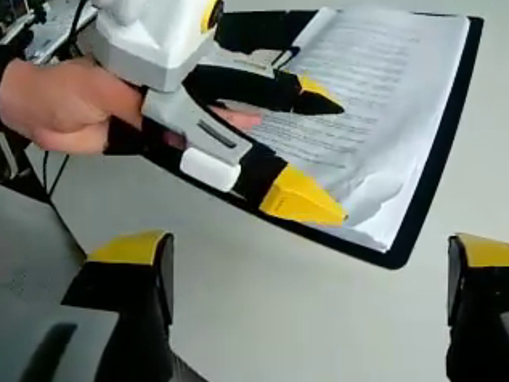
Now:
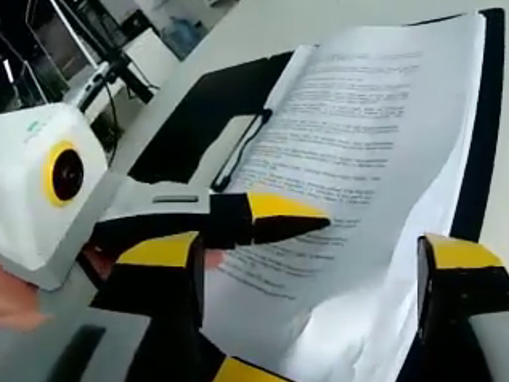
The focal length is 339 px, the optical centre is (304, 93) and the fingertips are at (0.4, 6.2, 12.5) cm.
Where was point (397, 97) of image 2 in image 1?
[403, 54]
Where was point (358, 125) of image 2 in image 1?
[374, 65]
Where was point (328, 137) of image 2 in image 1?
[352, 68]
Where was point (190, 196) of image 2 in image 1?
[259, 65]
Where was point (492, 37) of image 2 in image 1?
[472, 36]
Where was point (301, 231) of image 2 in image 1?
[327, 112]
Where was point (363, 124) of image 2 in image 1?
[378, 65]
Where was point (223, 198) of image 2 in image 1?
[281, 73]
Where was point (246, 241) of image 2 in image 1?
[287, 108]
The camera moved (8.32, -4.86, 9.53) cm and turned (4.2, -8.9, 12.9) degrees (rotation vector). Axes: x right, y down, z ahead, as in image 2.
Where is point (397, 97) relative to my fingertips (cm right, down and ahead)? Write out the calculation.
Match in image 1: (403, 54)
Lens distortion: small
Corrected for the turn = (403, 54) rotated by (-4.2, 8.9, -12.9) degrees = (453, 49)
Parallax in x = 453 - 397 = 56 px
Pixels from centre = 453 - 304 = 149 px
Depth = (focal length * move right - pixels from centre * move ahead) / parallax = (339 * 8.32 - 149 * 9.53) / 56 = (2820.48 - 1419.97) / 56 = 1400.51 / 56 = 25.0 cm
Right of the camera ≈ 7.1 cm
Down from the camera ≈ 0.2 cm
Offset = (right, down, depth) - fingertips = (7.1, 0.2, 25.0) - (0.4, 6.2, 12.5) = (6.7, -6.0, 12.5) cm
If I closed now, would that point be between the fingertips? no
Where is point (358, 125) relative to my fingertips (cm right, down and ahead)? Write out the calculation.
Match in image 1: (374, 65)
Lens distortion: small
Corrected for the turn = (374, 65) rotated by (-4.2, 8.9, -12.9) degrees = (425, 68)
Parallax in x = 425 - 358 = 67 px
Pixels from centre = 425 - 304 = 121 px
Depth = (focal length * move right - pixels from centre * move ahead) / parallax = (339 * 8.32 - 121 * 9.53) / 67 = (2820.48 - 1153.13) / 67 = 1667.35 / 67 = 24.9 cm
Right of the camera = (x - centre x) * depth / focal length = (358 - 304) * 24.9 / 339 = 4.0 cm
Down from the camera = (y - centre y) * depth / focal length = (125 - 93) * 24.9 / 339 = 2.4 cm
Offset = (right, down, depth) - fingertips = (4.0, 2.4, 24.9) - (0.4, 6.2, 12.5) = (3.6, -3.8, 12.4) cm
If I closed now, would that point be between the fingertips? no
